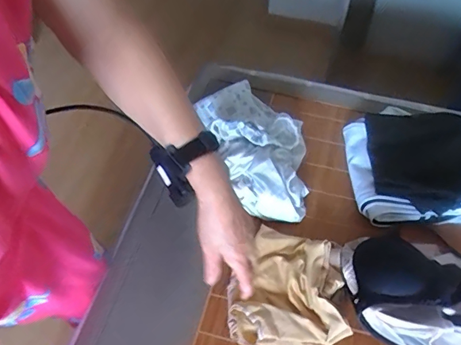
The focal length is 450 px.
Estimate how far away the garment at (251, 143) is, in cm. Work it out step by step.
Endpoints: (232, 83), (300, 221)
Real size ≈ 28.1 cm
Apparent size = √((300 - 232)² + (221 - 83)²) = 154 px
Depth = focal length · real size / apparent size = 450 · 28.1 / 154 = 82.1 cm
